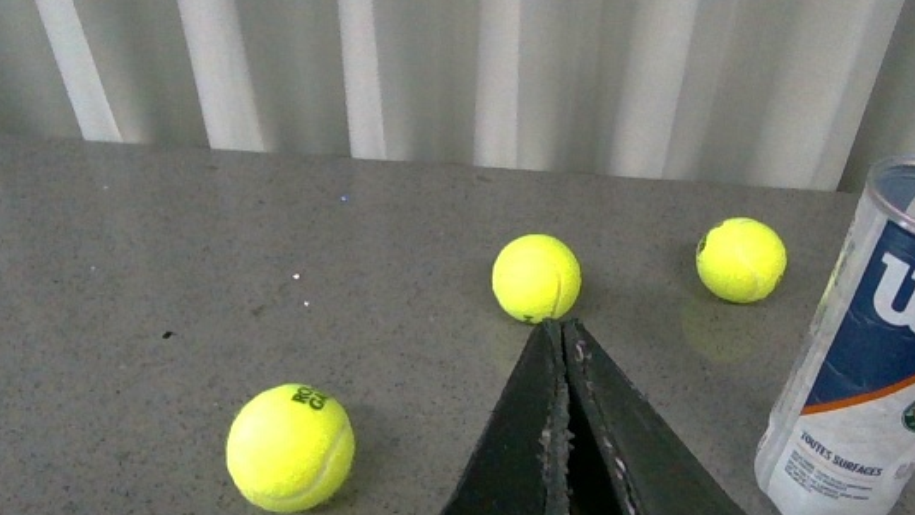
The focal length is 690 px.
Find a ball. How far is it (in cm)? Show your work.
Location: (289, 438)
Opposite edges: (233, 476), (348, 419)
Apparent span = √((348 − 233)² + (476 − 419)²) = 128 px
Physical span ≈ 6.3 cm
Depth = focal length × physical span / apparent span = 690 × 6.3 / 128 = 34.0 cm
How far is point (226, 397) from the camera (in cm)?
44.2
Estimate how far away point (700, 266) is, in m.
0.551
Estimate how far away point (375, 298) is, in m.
0.537
